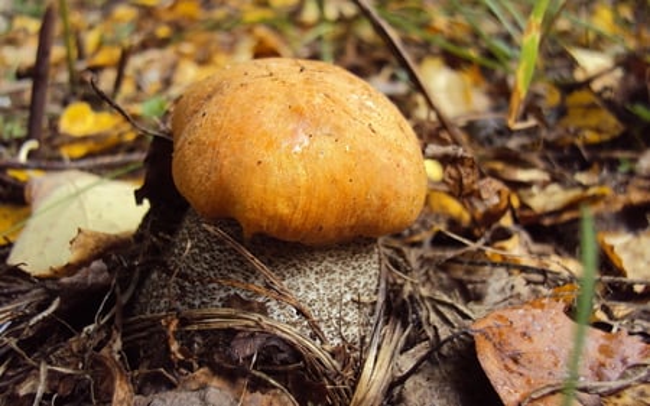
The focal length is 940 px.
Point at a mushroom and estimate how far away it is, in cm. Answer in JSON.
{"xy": [288, 188], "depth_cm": 22.1}
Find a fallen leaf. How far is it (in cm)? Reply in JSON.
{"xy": [70, 217], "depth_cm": 28.4}
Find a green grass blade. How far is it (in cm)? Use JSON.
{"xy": [582, 302], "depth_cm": 17.6}
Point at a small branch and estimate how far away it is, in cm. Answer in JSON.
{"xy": [123, 111], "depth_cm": 26.7}
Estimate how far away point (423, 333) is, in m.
0.257
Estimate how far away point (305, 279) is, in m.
0.247
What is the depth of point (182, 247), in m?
0.256
